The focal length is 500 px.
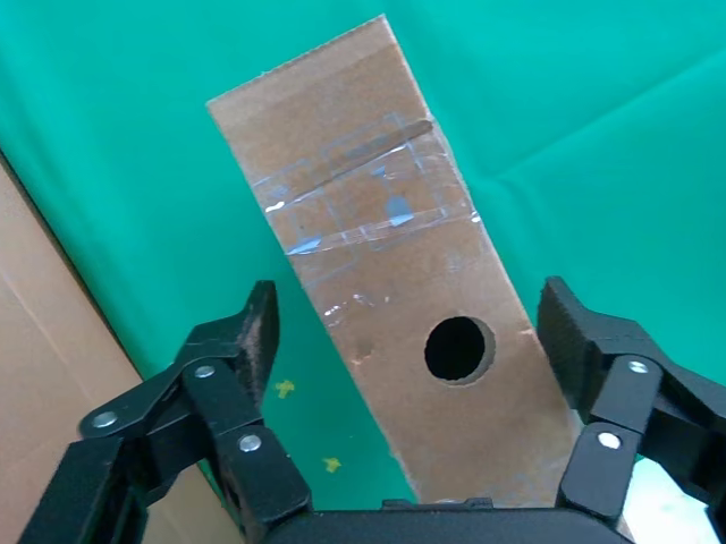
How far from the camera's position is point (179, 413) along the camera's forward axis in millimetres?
107

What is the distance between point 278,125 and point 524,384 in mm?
96

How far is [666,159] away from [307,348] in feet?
1.00

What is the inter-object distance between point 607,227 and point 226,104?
329mm

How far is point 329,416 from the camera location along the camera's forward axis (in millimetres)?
397

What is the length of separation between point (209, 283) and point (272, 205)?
25.8 cm

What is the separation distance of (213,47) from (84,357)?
8.90 inches

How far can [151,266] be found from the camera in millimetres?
364

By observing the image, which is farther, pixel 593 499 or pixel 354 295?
pixel 354 295

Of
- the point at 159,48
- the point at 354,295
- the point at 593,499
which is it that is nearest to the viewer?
the point at 593,499

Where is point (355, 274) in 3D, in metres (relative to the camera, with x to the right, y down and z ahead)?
(-0.002, 0.001, 0.132)

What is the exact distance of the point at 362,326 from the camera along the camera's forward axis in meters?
0.13

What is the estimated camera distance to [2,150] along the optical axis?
34.8cm

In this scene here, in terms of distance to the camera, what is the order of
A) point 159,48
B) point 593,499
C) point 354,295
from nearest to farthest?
point 593,499 < point 354,295 < point 159,48

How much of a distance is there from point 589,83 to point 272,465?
14.20 inches

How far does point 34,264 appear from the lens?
0.33 m

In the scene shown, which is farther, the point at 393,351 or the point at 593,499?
the point at 393,351

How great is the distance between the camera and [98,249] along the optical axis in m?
0.36

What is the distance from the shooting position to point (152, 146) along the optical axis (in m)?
0.35

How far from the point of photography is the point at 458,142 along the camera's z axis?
355 millimetres

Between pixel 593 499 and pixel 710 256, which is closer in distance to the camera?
pixel 593 499

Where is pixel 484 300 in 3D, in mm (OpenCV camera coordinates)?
(33, 8, 133)

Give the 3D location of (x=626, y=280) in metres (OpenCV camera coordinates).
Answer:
(0.205, 0.007, 0.376)
